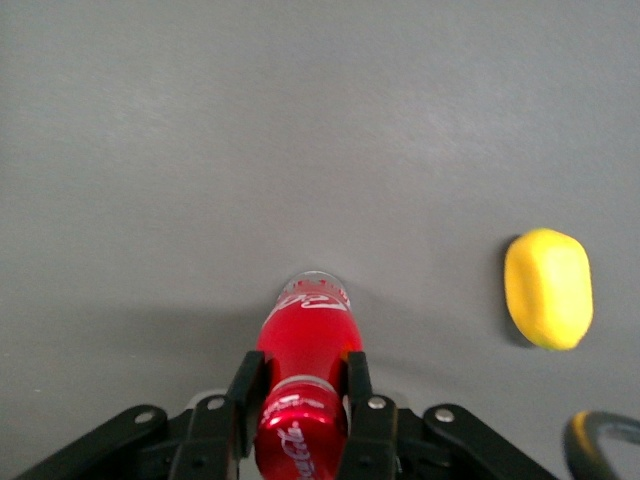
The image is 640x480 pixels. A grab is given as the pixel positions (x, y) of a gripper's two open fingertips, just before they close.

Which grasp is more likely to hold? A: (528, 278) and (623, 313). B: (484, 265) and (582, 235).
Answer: B

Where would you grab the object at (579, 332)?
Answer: [[528, 347], [548, 225]]

